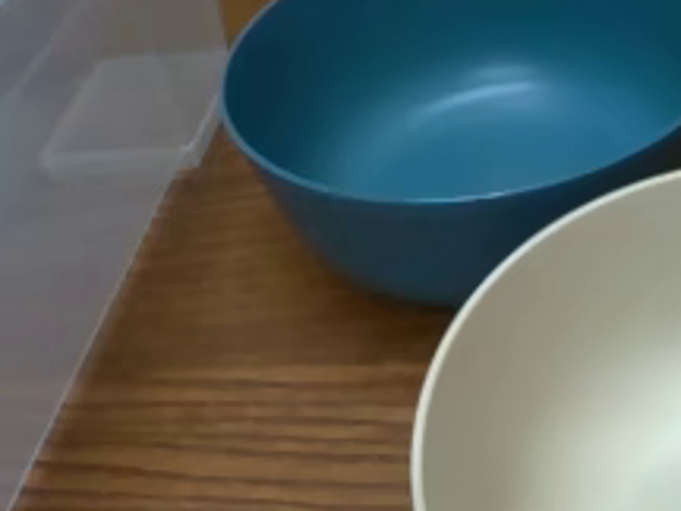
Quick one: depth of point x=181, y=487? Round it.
The camera sees point x=181, y=487 at a depth of 30 centimetres.
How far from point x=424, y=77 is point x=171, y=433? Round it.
The segment joining point x=171, y=433 and point x=424, y=77 has a length of 17 centimetres.
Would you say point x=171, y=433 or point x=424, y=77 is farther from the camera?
Between point x=171, y=433 and point x=424, y=77, the more distant from the lens is point x=424, y=77.
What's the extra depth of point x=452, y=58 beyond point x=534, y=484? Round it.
Relative to point x=534, y=484, point x=452, y=58 is further back by 16 centimetres.
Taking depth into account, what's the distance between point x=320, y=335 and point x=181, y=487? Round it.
The vector from point x=320, y=335 to point x=181, y=487 has a length of 7 centimetres.
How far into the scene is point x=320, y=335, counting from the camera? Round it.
In this image, the depth of point x=320, y=335 is roughly 33 centimetres.
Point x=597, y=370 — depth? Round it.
The image puts point x=597, y=370 at a depth of 26 centimetres.
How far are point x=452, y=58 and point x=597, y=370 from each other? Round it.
Point x=597, y=370 lies at a distance from point x=452, y=58 of about 18 centimetres.
